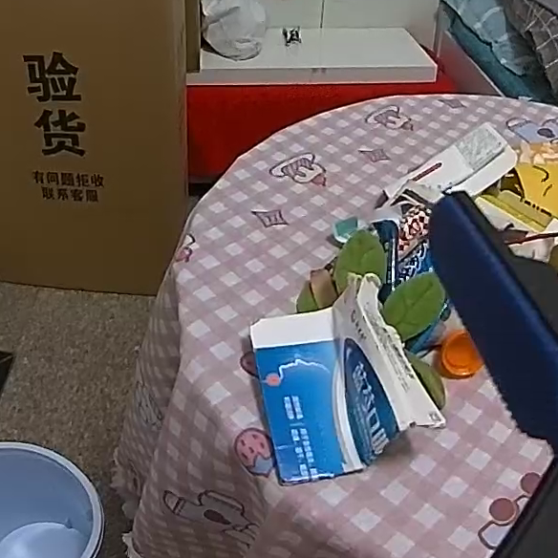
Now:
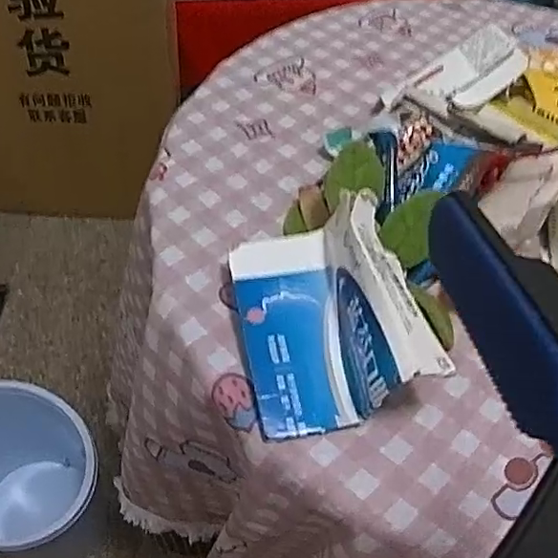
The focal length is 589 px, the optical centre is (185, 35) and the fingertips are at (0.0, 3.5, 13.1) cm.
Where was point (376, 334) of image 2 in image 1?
[378, 392]
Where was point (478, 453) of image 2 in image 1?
[465, 495]
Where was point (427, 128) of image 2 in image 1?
[425, 218]
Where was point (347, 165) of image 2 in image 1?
[354, 252]
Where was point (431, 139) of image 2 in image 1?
[428, 229]
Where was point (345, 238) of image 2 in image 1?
[352, 314]
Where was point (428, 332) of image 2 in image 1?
[423, 392]
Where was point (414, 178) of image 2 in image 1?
[412, 262]
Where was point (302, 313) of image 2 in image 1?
[313, 378]
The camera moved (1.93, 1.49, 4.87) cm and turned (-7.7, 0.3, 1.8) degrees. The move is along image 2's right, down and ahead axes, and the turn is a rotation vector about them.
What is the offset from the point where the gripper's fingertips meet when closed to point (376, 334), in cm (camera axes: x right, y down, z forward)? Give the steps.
Match in image 1: (378, 392)
Lens distortion: too large to triangulate
Depth by eye ≈ 22.6 cm
Right of the camera ≈ 8.5 cm
Down from the camera ≈ 13.2 cm
Offset = (right, down, depth) - fingertips = (8.5, 13.2, 22.6) - (0.0, 3.5, 13.1) = (8.5, 9.7, 9.5) cm
If I closed now, would that point be between the fingertips? no
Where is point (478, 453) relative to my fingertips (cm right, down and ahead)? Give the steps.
Match in image 1: (465, 495)
Lens distortion: too large to triangulate
Depth by eye ≈ 19.5 cm
Right of the camera ≈ 13.5 cm
Down from the camera ≈ 19.3 cm
Offset = (right, down, depth) - fingertips = (13.5, 19.3, 19.5) - (0.0, 3.5, 13.1) = (13.5, 15.8, 6.4) cm
If I closed now, would that point be between the fingertips? no
